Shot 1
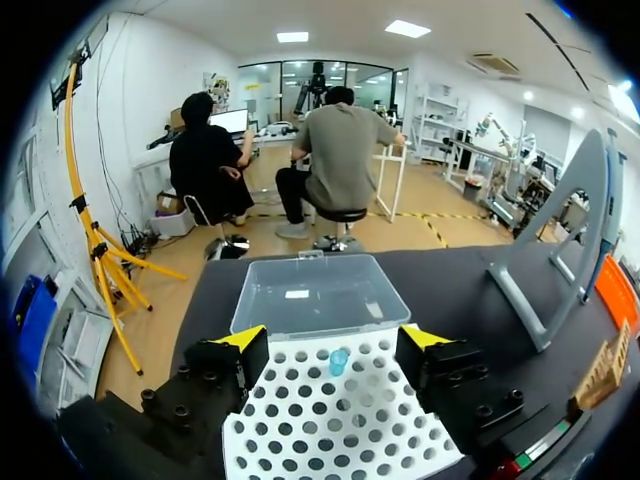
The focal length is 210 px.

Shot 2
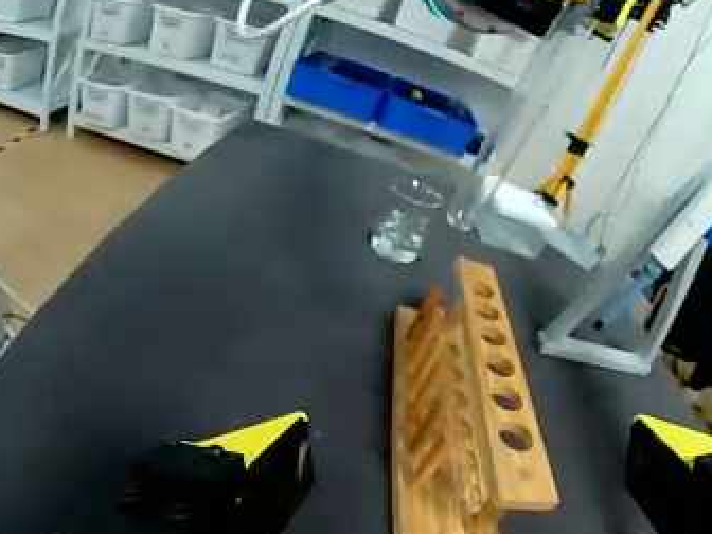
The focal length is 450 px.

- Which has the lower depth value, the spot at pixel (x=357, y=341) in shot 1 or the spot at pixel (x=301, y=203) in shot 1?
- The spot at pixel (x=357, y=341) in shot 1 is nearer.
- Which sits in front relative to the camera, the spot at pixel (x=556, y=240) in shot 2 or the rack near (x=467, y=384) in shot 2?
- The rack near (x=467, y=384) in shot 2 is nearer.
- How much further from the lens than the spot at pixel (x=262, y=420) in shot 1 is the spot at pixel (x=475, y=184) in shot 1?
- 222.6 centimetres, approximately.
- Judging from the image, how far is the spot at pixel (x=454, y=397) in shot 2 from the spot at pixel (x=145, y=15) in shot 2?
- 237.2 centimetres or so.
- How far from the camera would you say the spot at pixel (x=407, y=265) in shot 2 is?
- The camera is 52.9 centimetres from the spot at pixel (x=407, y=265) in shot 2.
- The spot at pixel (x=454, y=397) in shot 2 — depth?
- About 26.7 centimetres.
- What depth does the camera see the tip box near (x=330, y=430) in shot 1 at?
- It's roughly 8.3 centimetres from the lens.
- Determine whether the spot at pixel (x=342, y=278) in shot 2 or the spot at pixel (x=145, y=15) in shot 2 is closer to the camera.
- The spot at pixel (x=342, y=278) in shot 2 sits closer.
